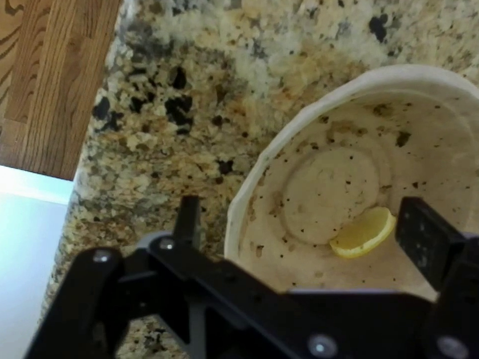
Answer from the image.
Question: How long is the lemon slice seen at x=361, y=235 in reality? Measure in cm. Tell me briefly.
Answer: Roughly 5.3 cm.

Question: How much is the width of the lemon slice seen at x=361, y=235? Measure in cm. Tell me briefly.
Answer: Around 2.6 cm, I'd say.

Question: In the actual world, the tan plate seen at x=397, y=137 is how far from the lemon slice seen at x=361, y=235? Measure in cm. Tell me briefly.
Answer: Estimated: 7.9 cm.

